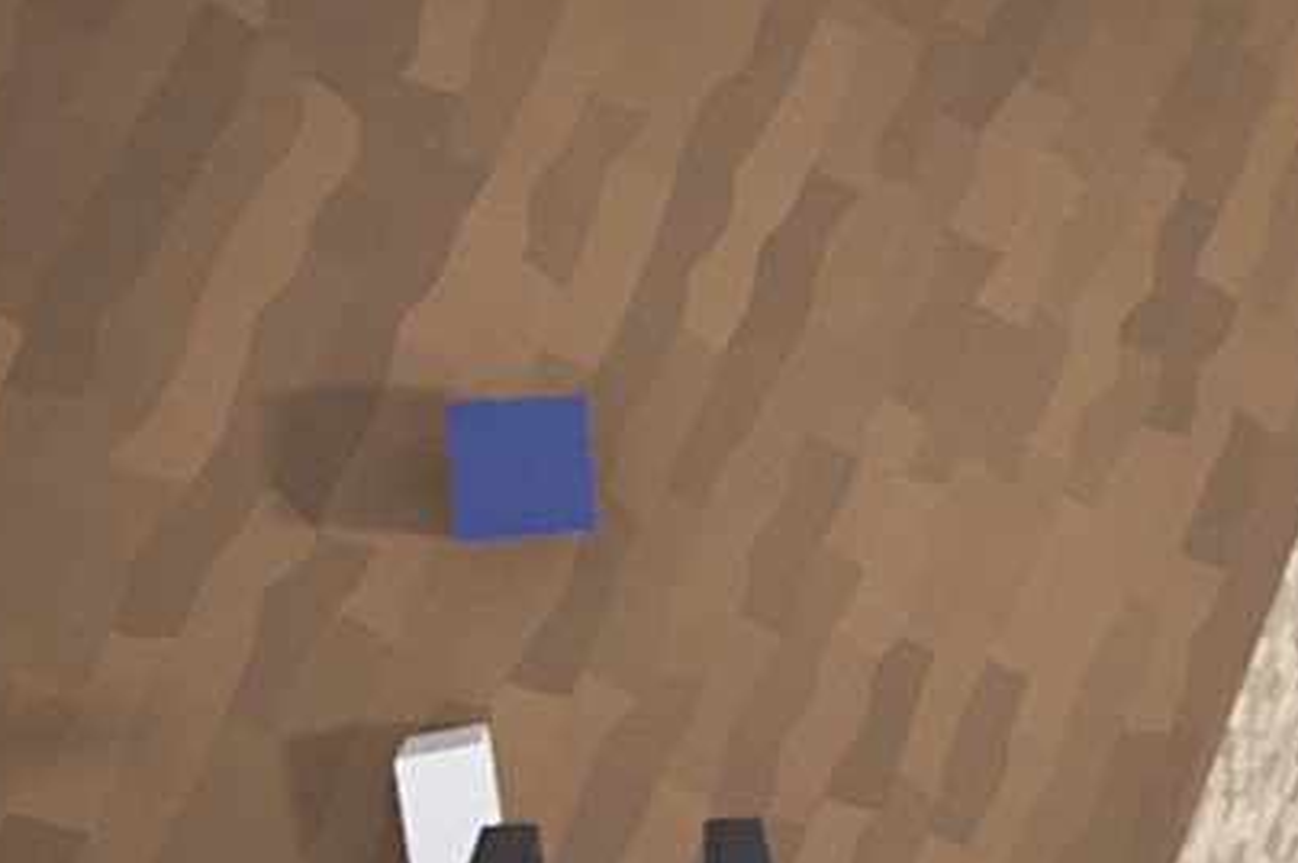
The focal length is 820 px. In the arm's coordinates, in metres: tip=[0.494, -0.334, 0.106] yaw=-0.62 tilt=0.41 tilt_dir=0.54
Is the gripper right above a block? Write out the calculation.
Block: at (446, 813)
Going straight down, the gripper lands at: (586, 729)
Gap right in the image ≈ -0.040 m
Gap up in the image ≈ -0.013 m
Image right, in the arm's axes = (cos(yaw), sin(yaw)) = (cos(-0.62), sin(-0.62)) = (0.814, -0.581)
Image up, in the arm's axes = (-sin(yaw), cos(yaw)) = (0.581, 0.814)
Move = gap right × image right + gap up × image up = -0.040 × (0.814, -0.581) + (-0.013) × (0.581, 0.814) = (-0.040, 0.013) m
Goal = tip + move = (0.494, -0.334) + (-0.040, 0.013) = (0.454, -0.321) m
Length of the move = √((-0.040)² + 0.013²) = 0.042 m
Lined up (within 0.02 m)? 0.042 ≥ 0.02, so no
